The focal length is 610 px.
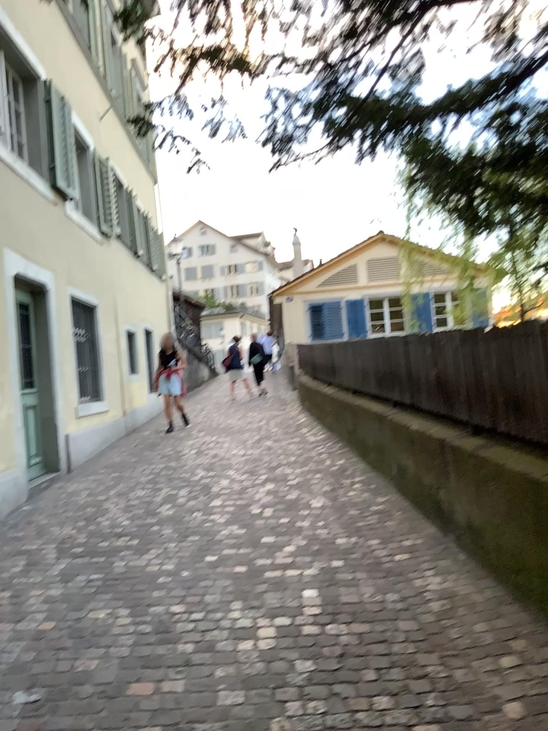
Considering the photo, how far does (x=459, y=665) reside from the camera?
2.49 meters

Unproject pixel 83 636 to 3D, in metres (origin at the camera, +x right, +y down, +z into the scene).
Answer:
(-0.90, 1.32, 2.89)

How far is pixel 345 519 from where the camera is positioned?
453cm

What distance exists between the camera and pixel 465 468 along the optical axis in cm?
368

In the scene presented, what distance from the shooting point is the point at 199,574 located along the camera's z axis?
3.58 m

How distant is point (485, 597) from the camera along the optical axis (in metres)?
3.06

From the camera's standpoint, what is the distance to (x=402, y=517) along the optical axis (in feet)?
14.8

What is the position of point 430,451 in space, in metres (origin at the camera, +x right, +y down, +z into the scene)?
(1.13, 0.67, 4.34)

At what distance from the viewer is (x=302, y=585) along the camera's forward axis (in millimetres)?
3361

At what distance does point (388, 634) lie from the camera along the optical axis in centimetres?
277

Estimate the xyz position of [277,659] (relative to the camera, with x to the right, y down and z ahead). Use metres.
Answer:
(0.02, 1.29, 2.60)

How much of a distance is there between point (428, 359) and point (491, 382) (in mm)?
1076

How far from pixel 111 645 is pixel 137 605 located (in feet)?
1.32

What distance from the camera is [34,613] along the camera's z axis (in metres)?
3.16

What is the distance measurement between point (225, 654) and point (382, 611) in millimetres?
818
